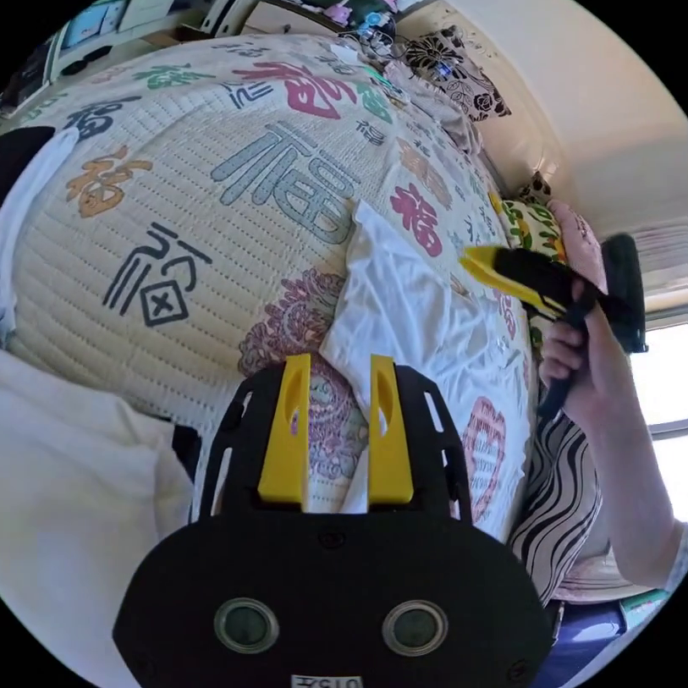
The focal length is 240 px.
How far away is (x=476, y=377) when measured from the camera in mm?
400

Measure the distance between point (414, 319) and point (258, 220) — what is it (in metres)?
0.208

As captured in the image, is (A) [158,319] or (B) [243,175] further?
(B) [243,175]

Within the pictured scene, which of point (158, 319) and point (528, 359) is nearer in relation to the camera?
point (158, 319)

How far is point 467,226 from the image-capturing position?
0.536m

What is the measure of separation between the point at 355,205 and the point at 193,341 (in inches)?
9.65

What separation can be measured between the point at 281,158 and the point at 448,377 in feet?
1.183

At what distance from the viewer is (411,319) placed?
28.6 centimetres

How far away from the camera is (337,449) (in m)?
0.195

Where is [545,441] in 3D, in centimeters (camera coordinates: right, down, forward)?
(93.5, 44.2, 80.6)

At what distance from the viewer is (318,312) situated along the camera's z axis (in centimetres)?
21.0

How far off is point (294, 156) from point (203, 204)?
136mm

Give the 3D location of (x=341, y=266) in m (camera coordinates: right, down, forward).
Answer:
(-0.002, -0.079, 0.236)

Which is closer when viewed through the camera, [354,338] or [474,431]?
[354,338]

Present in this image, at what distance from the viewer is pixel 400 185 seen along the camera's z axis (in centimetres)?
35.4

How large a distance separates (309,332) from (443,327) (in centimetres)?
22.5

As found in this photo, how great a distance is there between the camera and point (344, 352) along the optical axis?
8.46 inches

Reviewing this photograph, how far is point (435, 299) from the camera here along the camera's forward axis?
1.096 feet

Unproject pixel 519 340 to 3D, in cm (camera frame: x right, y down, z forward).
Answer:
(61.0, -1.5, 69.7)

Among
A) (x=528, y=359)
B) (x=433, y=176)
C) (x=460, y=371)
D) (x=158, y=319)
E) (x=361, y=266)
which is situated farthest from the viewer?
(x=528, y=359)

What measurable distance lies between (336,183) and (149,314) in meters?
0.254

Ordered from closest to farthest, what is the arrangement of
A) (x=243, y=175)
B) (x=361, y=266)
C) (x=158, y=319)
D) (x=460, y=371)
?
(x=158, y=319) → (x=243, y=175) → (x=361, y=266) → (x=460, y=371)

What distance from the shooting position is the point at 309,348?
0.198 metres
